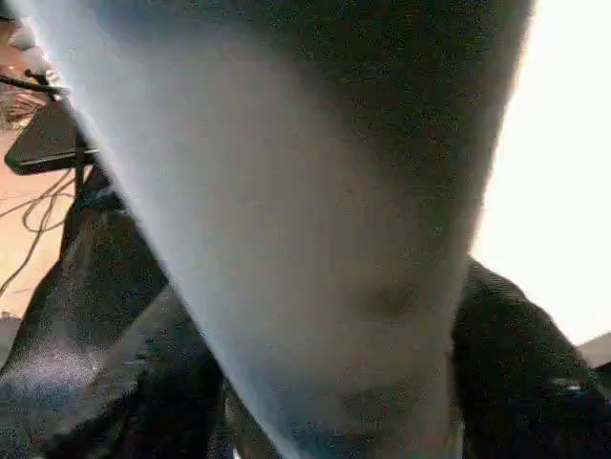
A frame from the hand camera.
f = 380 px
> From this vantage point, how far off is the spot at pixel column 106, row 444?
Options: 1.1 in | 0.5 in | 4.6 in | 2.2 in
2.2 in
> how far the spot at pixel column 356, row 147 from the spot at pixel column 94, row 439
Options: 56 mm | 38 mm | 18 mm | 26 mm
56 mm
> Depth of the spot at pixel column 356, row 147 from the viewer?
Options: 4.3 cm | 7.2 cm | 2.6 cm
4.3 cm
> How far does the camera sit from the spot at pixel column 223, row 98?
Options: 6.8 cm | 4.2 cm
4.2 cm
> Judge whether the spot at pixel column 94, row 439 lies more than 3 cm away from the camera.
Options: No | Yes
Yes
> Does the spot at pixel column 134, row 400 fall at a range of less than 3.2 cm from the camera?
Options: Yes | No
No
